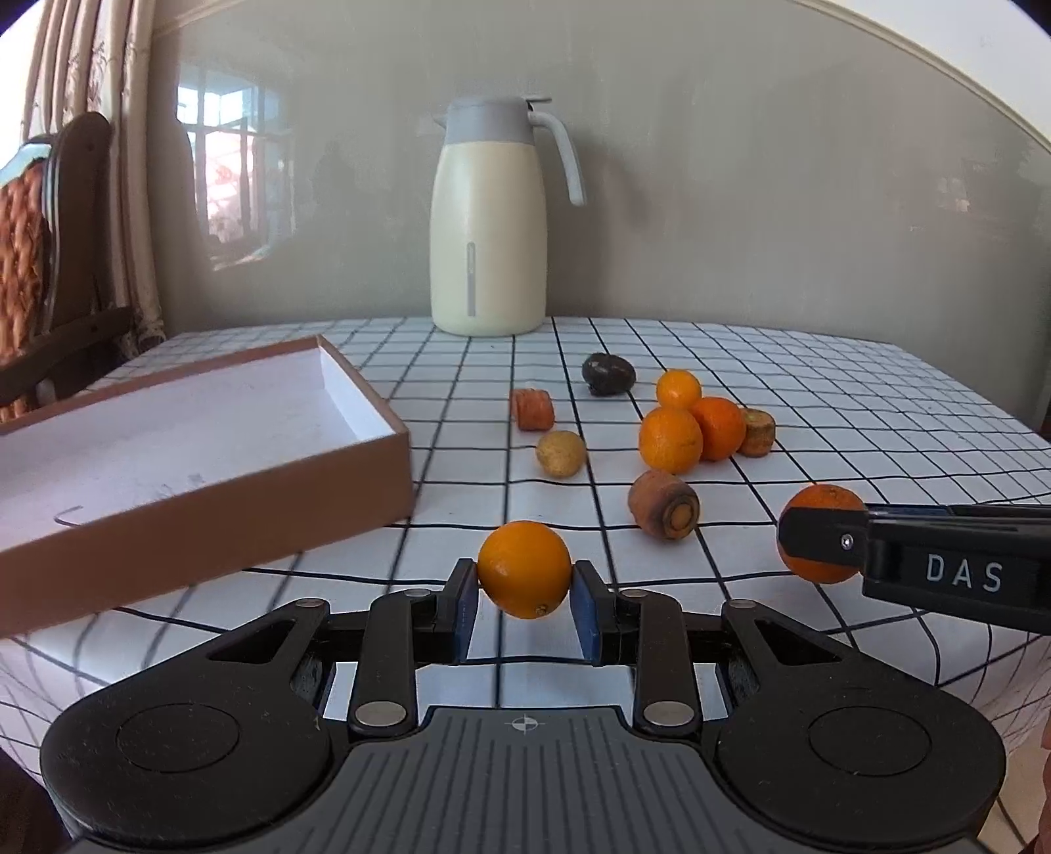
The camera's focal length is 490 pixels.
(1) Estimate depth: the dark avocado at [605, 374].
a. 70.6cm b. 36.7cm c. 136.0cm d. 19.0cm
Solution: b. 36.7cm
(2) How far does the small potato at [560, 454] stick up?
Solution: 2.3cm
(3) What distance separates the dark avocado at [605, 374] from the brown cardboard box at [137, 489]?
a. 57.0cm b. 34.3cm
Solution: b. 34.3cm
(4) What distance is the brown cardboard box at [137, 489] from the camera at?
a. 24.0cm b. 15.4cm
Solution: a. 24.0cm
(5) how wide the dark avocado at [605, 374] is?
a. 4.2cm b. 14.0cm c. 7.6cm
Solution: a. 4.2cm
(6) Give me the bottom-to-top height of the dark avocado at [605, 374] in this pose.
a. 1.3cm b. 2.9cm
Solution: b. 2.9cm
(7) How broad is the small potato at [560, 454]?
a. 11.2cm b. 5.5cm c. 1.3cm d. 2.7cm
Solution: d. 2.7cm
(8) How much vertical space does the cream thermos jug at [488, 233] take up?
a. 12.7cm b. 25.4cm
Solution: b. 25.4cm
